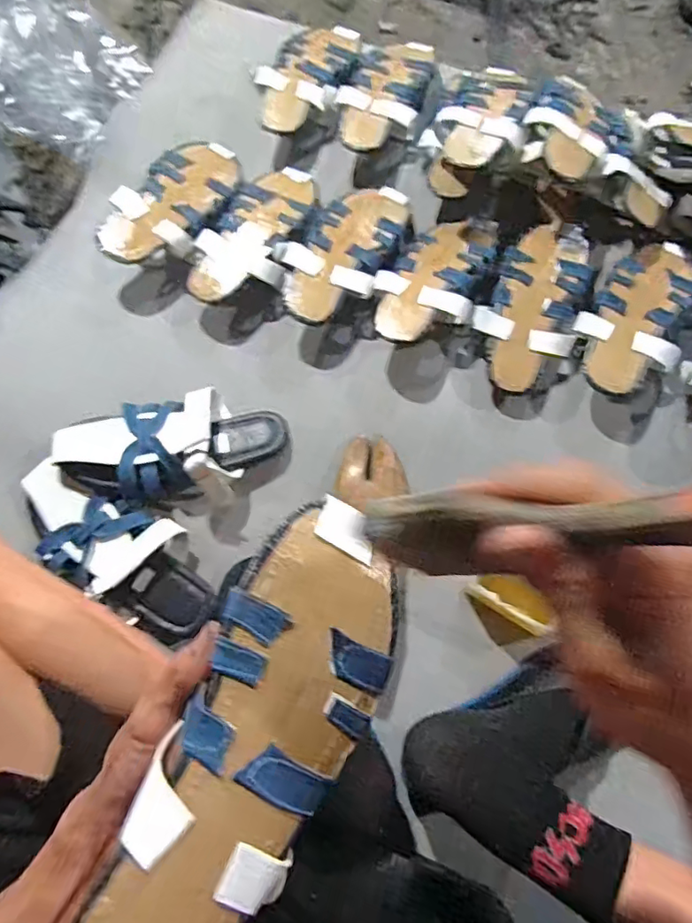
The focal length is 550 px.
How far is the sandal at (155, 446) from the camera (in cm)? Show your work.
Edges: (62, 471), (288, 425)
Physical size ~ 25.6 cm
Size in the image = sqrt((288 - 62)**2 + (471 - 425)**2) = 231 px
Depth = focal length * physical size / size in the image = 550 * 25.6 / 231 = 61.0 cm
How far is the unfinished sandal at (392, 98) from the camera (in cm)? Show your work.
Edges: (376, 47), (376, 150)
Physical size ~ 14.5 cm
Size in the image = 150 - 47 = 103 px
Depth = focal length * physical size / size in the image = 550 * 14.5 / 103 = 77.4 cm
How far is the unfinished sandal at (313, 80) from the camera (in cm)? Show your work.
Edges: (262, 127), (358, 33)
Physical size ~ 19.1 cm
Size in the image = sqrt((358 - 262)**2 + (127 - 33)**2) = 134 px
Depth = focal length * physical size / size in the image = 550 * 19.1 / 134 = 78.4 cm
